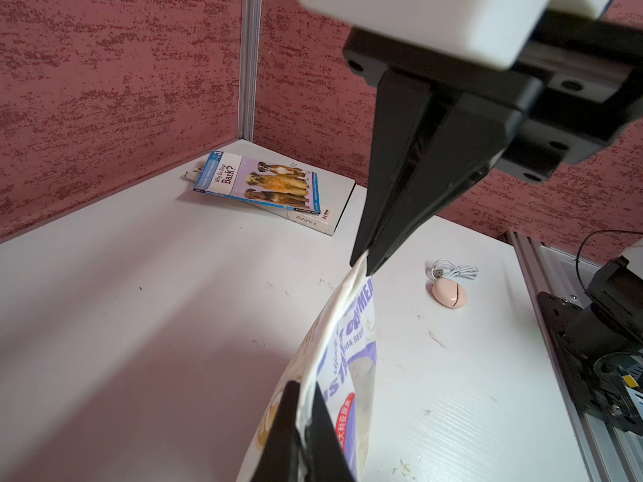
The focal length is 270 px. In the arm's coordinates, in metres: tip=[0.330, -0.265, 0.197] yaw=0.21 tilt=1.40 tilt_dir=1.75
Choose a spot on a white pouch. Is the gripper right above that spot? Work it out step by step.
White pouch: pixel (346, 360)
Where the gripper would land: (302, 392)
Gap right in the image ≈ 0.028 m
Gap up in the image ≈ 0.033 m
Image right, in the arm's axes = (cos(yaw), sin(yaw)) = (cos(0.21), sin(0.21)) = (0.978, 0.208)
Image up, in the arm's axes = (-sin(yaw), cos(yaw)) = (-0.208, 0.978)
Move = gap right × image right + gap up × image up = 0.028 × (0.978, 0.208) + 0.033 × (-0.208, 0.978) = (0.021, 0.038) m
New position = tip + move = (0.330, -0.265) + (0.021, 0.038) = (0.351, -0.227) m
Length of the move = √(0.021² + 0.038²) = 0.043 m
Lined up (within 0.02 m)? 0.043 ≥ 0.02, so no
